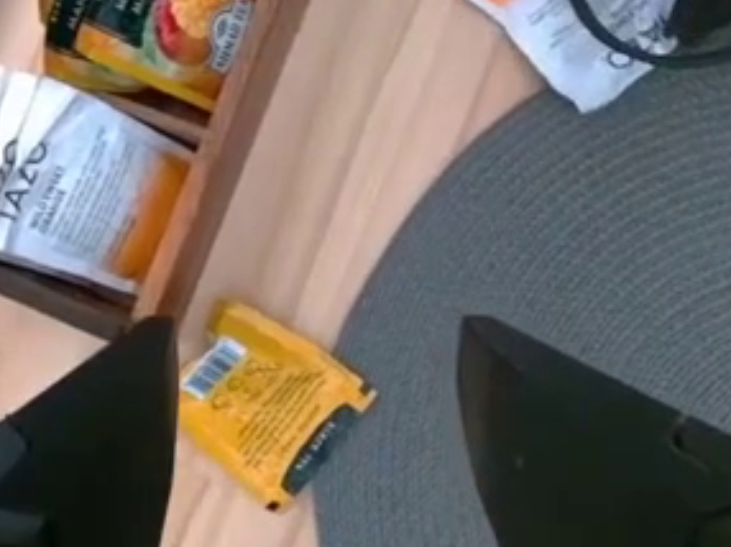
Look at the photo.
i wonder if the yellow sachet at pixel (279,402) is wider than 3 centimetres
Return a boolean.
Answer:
true
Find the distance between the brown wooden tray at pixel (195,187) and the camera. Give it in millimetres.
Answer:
302 millimetres
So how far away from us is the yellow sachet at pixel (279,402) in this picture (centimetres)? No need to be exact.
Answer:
33 centimetres
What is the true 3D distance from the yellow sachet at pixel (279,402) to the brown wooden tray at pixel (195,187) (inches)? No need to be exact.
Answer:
4 inches
